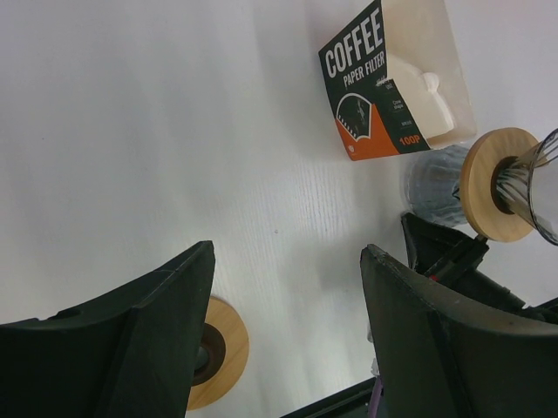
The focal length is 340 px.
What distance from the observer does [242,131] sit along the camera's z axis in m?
0.362

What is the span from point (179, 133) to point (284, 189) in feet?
0.413

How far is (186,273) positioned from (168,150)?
0.254m

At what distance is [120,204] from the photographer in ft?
1.073

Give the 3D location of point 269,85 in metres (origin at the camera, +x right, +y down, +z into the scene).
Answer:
(-0.015, -0.134, 0.368)

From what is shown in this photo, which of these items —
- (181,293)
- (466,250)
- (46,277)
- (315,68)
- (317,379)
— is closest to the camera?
(181,293)

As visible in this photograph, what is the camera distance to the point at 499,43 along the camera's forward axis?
1.555ft

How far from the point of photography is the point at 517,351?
48mm

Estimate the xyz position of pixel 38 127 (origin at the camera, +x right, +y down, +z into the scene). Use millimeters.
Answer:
(-218, -73, 300)

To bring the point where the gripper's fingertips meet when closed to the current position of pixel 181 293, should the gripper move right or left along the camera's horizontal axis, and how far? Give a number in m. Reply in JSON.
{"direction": "left", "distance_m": 0.033}

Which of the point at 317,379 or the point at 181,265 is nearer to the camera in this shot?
the point at 181,265

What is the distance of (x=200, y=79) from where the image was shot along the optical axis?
1.126ft

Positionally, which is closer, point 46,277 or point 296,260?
point 46,277

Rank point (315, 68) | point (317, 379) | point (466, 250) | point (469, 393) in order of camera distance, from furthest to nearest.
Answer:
point (317, 379) → point (315, 68) → point (466, 250) → point (469, 393)

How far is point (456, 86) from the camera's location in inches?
11.89

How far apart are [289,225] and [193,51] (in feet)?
0.680

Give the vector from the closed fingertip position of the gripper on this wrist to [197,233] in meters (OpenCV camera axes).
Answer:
(-0.090, 0.006, 0.204)

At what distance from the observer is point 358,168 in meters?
0.413

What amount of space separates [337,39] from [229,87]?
0.388ft

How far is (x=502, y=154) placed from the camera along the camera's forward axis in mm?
337

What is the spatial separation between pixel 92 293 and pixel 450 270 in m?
0.351

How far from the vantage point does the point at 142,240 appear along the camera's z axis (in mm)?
336

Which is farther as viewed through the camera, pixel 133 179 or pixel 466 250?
pixel 466 250

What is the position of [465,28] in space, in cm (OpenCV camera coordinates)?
(24.4, -24.4, 45.1)

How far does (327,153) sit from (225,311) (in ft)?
0.688

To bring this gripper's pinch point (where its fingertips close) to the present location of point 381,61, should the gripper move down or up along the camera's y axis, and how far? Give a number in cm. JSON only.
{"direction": "up", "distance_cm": 14.1}

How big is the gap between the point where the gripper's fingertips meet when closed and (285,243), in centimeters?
23.9
